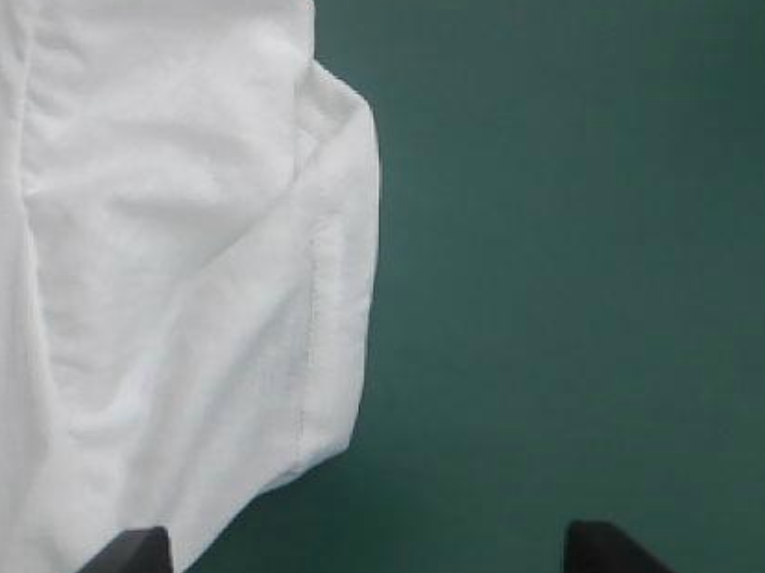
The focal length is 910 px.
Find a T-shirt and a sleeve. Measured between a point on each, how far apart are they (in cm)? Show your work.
T-shirt: at (67, 182), depth ≈ 26.3 cm
Sleeve: at (198, 161), depth ≈ 26.2 cm
Difference across the image ≈ 3.8 cm
Depth difference = 26.3 - 26.2 = 0.1 cm
Total distance = √(difference across the image² + depth difference²) = √(3.8² + 0.1²) = 3.8 cm
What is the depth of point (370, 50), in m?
0.29
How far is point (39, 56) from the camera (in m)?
0.27
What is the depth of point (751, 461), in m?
0.29
